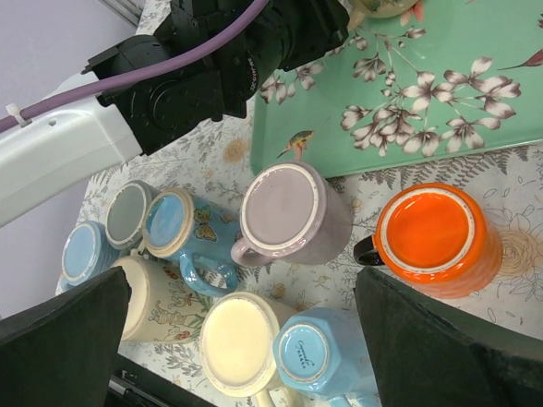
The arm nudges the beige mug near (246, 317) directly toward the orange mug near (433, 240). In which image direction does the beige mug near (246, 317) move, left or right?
right
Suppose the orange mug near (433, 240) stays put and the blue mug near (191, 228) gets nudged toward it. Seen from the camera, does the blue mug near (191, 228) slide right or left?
right
